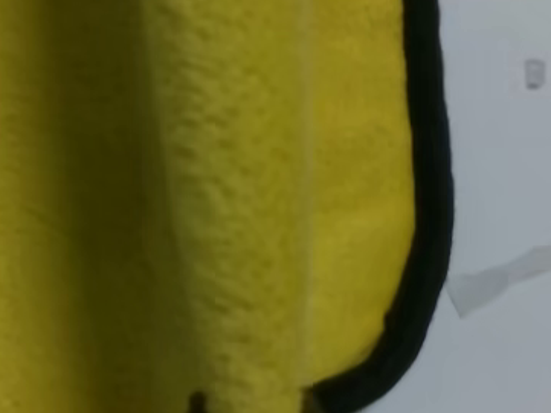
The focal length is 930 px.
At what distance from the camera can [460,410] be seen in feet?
0.744

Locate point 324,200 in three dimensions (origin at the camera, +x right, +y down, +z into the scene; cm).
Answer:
(1.0, -0.1, 19.7)

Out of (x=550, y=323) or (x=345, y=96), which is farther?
(x=550, y=323)

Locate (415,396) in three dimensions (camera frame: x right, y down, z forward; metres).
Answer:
(0.033, 0.045, 0.221)

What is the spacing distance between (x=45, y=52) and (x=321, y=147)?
60 mm

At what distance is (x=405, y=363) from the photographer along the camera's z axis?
215 mm

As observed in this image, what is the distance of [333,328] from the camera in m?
0.202

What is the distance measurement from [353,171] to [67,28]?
0.068 meters

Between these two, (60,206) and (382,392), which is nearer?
(60,206)

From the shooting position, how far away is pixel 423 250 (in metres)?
0.215

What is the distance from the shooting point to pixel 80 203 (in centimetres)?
17.6

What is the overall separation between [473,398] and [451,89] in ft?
0.245

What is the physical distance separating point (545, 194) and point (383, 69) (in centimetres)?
5.9

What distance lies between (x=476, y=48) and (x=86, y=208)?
0.105m

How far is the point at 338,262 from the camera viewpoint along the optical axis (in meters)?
0.200

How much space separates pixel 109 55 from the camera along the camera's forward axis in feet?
0.574

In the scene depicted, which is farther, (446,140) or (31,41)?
(446,140)

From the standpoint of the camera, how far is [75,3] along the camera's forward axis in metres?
0.174

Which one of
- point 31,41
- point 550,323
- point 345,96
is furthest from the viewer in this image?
point 550,323

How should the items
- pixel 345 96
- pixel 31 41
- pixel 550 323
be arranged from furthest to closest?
pixel 550 323
pixel 345 96
pixel 31 41

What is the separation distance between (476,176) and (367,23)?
1.93 inches

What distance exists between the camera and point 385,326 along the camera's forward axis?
0.699ft

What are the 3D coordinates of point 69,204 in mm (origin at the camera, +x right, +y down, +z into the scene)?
(-39, 0, 176)
